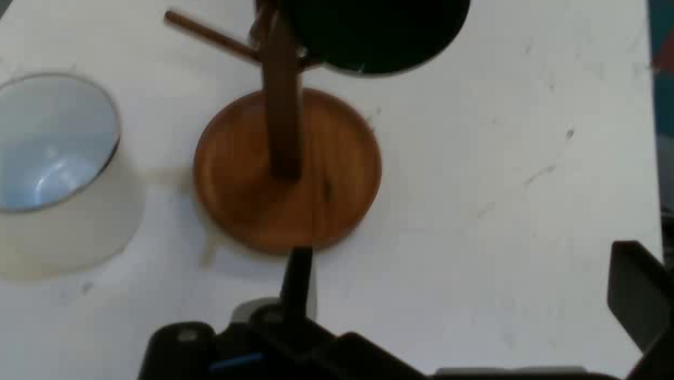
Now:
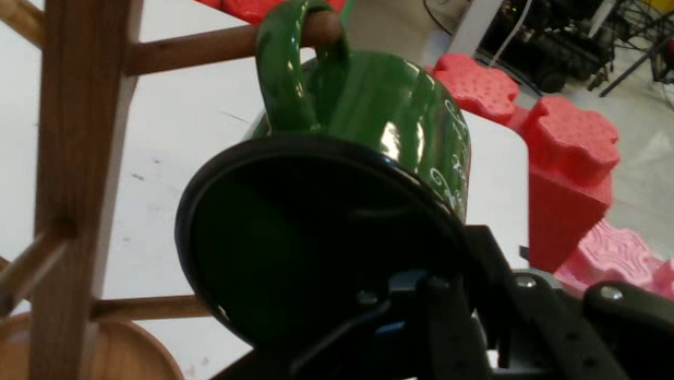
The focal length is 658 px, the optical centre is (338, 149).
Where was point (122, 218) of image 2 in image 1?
hidden
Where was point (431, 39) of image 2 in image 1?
out of view
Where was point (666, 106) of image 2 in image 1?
out of view
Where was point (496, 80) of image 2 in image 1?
out of view
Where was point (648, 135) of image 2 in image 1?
out of view
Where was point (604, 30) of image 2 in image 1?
out of view
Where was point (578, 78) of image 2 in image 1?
out of view
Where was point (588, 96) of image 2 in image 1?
out of view
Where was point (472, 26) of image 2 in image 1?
out of view
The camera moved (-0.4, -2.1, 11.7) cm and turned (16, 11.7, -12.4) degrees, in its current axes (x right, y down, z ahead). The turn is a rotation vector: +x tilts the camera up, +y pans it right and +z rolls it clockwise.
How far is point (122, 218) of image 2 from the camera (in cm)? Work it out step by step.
Same point in image 1: hidden, so can't triangulate
Estimated depth ≈ 50.0 cm
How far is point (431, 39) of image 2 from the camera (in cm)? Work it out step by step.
Same point in image 1: out of view, so can't triangulate
Estimated depth ≈ 211.4 cm
